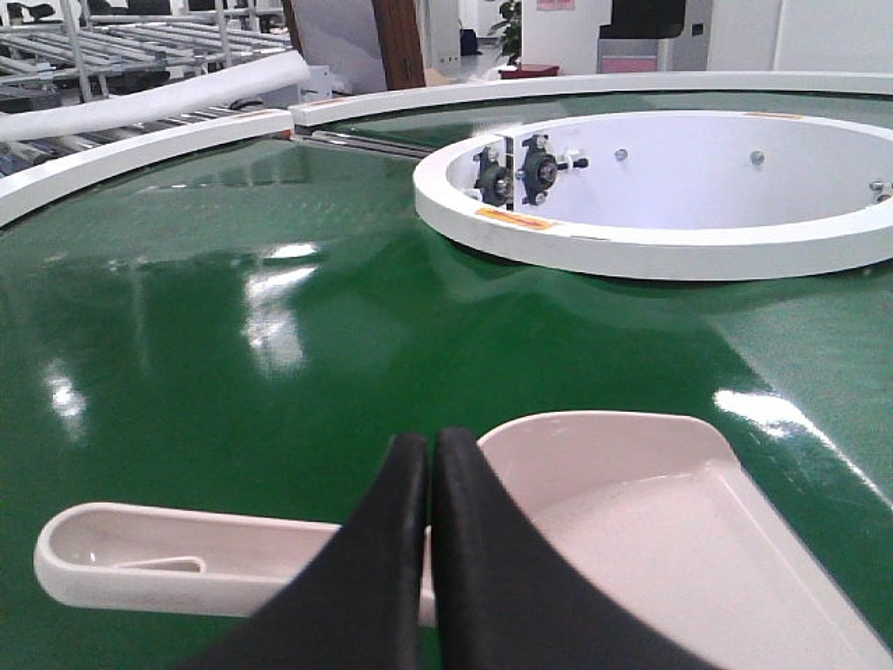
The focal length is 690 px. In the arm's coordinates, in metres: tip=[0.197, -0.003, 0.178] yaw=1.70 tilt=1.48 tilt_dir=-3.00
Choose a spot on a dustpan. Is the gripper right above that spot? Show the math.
Dustpan: at (656, 517)
Spot straight below the gripper: below the image
Error right in the image ≈ 0.097 m
Error up in the image ≈ 0.149 m
Image right, in the arm's axes = (cos(yaw), sin(yaw)) = (cos(1.70), sin(1.70)) = (-0.129, 0.992)
Image up, in the arm's axes = (-sin(yaw), cos(yaw)) = (-0.992, -0.129)
Move = error right × image right + error up × image up = 0.097 × (-0.129, 0.992) + 0.149 × (-0.992, -0.129) = (-0.160, 0.077) m
Goal = tip + move = (0.197, -0.003) + (-0.160, 0.077) = (0.037, 0.074) m
Length of the move = √((-0.160)² + 0.077²) = 0.178 m
Lined up (within 0.02 m)? 0.178 ≥ 0.02, so no
